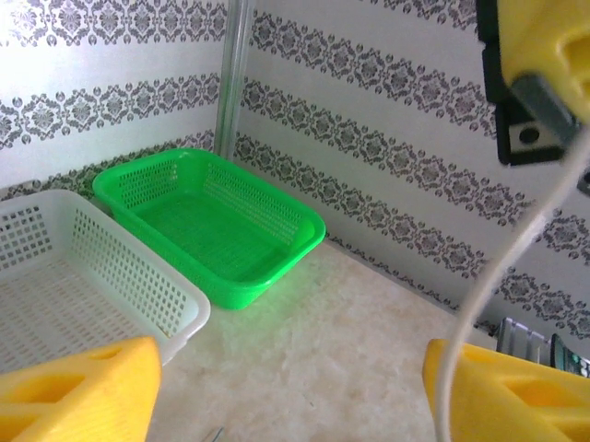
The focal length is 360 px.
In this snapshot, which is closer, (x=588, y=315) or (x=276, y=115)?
(x=588, y=315)

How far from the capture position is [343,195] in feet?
2.61

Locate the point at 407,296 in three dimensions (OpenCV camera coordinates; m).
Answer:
(0.229, 0.140, 0.695)

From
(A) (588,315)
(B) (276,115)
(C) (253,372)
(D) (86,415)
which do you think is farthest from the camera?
(B) (276,115)

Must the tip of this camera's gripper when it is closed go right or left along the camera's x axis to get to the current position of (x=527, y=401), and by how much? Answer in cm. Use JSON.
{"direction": "right", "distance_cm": 4.8}

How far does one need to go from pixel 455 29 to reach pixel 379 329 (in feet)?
1.64

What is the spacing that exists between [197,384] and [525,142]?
0.46 metres

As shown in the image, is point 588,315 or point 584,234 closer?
point 584,234

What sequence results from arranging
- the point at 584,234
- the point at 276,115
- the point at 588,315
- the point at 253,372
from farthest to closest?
the point at 276,115, the point at 588,315, the point at 584,234, the point at 253,372

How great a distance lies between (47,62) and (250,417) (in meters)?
0.56

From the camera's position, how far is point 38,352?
1.486 ft

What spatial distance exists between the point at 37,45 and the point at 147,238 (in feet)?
0.98

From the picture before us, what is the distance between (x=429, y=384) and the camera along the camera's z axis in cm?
9.4

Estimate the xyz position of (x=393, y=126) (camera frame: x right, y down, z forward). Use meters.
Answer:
(0.195, -0.182, 0.677)

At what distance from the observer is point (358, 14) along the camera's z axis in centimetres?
62.9

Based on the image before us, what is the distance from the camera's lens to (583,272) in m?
0.60

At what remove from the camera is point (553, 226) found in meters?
0.59

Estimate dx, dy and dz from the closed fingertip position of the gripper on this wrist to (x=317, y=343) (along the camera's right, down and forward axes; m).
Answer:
(0.044, 0.153, 0.471)

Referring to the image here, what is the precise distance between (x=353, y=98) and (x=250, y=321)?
17.90 inches

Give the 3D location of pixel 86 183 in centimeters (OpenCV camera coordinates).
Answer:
(-36.7, -7.3, 65.1)

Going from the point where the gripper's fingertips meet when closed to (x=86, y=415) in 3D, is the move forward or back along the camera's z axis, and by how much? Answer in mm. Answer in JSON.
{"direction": "back", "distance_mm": 31}

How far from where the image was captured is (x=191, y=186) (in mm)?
797

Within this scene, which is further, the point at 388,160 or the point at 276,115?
the point at 276,115

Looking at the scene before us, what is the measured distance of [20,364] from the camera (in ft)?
1.43

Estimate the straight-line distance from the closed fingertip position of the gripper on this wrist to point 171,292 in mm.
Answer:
417

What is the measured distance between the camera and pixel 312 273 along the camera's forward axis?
0.69 m

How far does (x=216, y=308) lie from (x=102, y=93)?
0.40 m
